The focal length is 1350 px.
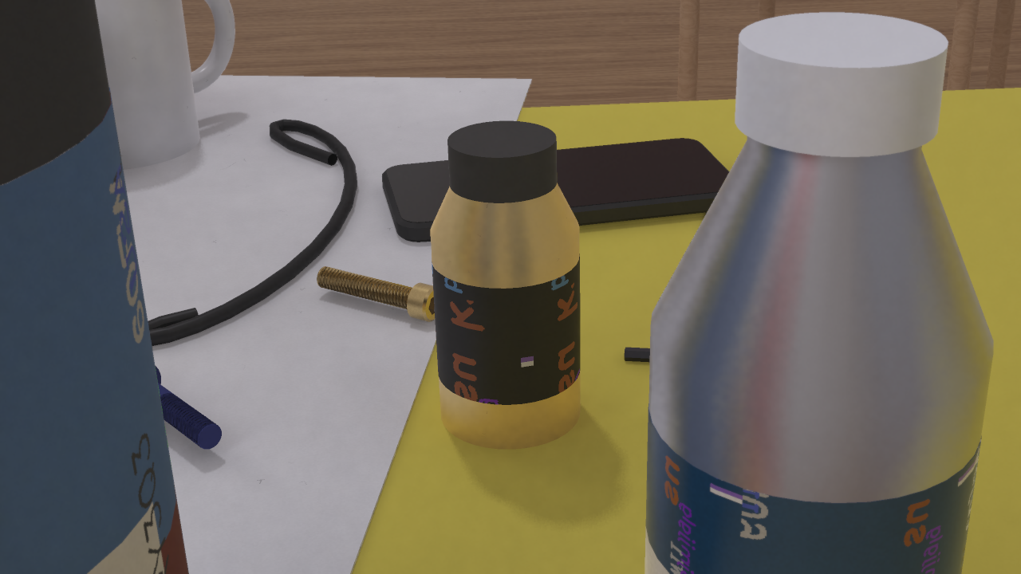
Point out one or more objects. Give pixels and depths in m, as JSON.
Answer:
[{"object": "bolt", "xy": [381, 292], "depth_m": 0.465}]

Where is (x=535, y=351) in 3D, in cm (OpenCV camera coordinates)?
(0.7, 1.8, 37.7)

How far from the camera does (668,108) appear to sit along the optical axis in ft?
2.17

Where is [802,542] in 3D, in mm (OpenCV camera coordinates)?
(45, 39, 205)

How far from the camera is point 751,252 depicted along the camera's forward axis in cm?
20.0

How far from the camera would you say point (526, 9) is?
3.44 meters

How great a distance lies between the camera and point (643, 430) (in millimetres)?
397

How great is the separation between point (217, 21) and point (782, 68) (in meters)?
0.51

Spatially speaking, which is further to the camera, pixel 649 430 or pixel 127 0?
pixel 127 0

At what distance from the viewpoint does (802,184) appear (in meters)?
0.20

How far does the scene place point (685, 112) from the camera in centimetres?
65.5

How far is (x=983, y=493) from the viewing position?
1.192ft

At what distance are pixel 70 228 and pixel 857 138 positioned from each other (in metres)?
0.11

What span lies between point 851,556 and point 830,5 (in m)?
3.36

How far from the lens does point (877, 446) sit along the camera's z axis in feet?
0.65

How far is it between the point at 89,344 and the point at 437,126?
1.552 ft

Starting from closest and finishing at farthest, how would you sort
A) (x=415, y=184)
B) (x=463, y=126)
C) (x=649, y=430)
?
(x=649, y=430)
(x=415, y=184)
(x=463, y=126)

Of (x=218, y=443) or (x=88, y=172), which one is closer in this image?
(x=88, y=172)
